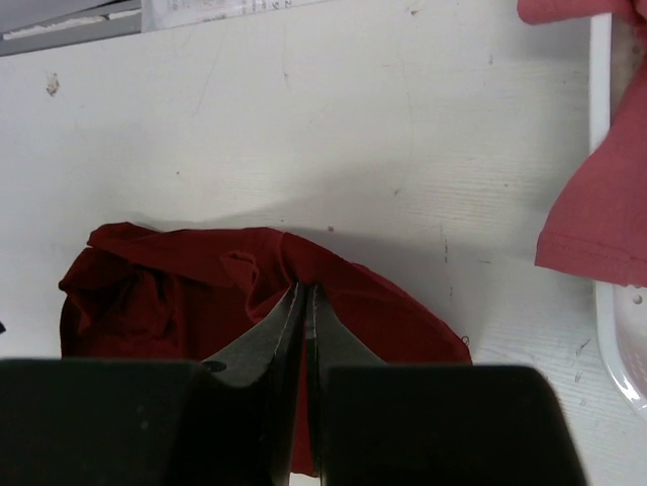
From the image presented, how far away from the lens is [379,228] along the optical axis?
370mm

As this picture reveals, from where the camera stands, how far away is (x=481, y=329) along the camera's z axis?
339mm

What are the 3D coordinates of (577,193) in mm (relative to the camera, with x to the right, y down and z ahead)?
(141, -31, 218)

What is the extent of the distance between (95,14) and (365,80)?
0.403 metres

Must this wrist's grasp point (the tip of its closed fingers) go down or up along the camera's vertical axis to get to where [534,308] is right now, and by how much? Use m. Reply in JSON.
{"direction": "down", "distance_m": 0.032}

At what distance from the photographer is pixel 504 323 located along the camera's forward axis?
33.1 cm

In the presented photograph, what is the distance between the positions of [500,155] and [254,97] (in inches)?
9.93

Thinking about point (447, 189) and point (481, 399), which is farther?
point (447, 189)

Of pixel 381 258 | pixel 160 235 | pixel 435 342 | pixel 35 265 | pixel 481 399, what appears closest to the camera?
pixel 481 399

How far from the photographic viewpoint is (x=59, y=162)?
1.847ft

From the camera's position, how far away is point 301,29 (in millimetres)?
389

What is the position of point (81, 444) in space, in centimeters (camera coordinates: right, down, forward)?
(-1.9, 1.5, 3.0)

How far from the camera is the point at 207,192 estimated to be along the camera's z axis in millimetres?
452

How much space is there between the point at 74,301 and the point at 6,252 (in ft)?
0.844

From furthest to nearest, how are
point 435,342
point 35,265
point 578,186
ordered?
point 35,265
point 435,342
point 578,186

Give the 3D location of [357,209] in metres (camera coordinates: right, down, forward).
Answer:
(0.032, -0.038, 0.378)

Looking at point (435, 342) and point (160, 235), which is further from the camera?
point (160, 235)

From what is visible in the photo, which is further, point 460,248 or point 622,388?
point 460,248

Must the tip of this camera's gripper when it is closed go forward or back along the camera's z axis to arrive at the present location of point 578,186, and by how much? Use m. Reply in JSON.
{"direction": "forward", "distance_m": 0.068}

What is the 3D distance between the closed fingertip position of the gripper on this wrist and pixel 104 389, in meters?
0.117

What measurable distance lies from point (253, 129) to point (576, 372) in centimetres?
37.3

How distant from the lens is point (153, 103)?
1.569 ft

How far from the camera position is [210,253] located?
434 mm

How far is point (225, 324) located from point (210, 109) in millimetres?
241

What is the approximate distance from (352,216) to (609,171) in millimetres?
210

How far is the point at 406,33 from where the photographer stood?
0.347m

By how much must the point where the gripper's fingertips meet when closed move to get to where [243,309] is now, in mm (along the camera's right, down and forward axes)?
(-82, 49, 285)
